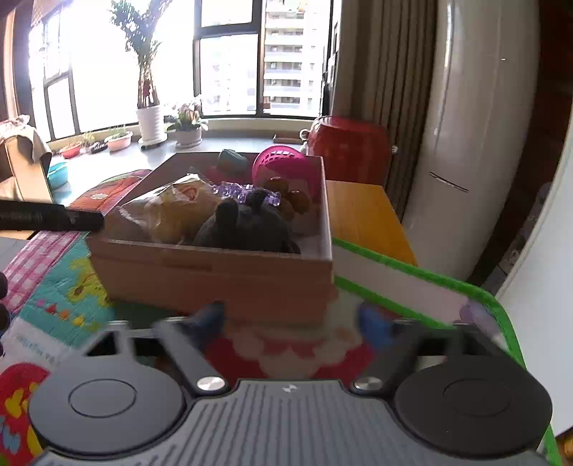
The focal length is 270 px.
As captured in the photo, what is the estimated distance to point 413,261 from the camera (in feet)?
0.92

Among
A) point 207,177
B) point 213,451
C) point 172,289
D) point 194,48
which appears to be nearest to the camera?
point 213,451

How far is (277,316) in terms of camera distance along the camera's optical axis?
0.633ft

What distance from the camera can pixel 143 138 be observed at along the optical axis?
2.20 m

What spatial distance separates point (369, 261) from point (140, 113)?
8.546 feet

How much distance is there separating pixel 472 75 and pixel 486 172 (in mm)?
276

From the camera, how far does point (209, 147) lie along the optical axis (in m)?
2.18

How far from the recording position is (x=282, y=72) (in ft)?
7.32

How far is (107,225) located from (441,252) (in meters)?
0.89

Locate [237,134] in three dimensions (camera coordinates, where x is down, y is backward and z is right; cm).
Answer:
(-107.4, -248.4, -52.9)

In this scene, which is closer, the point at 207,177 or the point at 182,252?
the point at 182,252

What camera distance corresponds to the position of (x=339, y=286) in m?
0.23

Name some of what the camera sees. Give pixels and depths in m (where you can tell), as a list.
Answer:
- cardboard box (215, 272): 0.169 m
- colourful mat (54, 298)

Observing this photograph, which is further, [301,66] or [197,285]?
[301,66]

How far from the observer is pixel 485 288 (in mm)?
830

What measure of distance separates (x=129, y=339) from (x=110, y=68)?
11.316 ft

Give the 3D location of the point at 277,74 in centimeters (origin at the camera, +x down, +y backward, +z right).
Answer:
(-163.2, -224.9, -12.7)

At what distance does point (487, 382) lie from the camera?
47mm
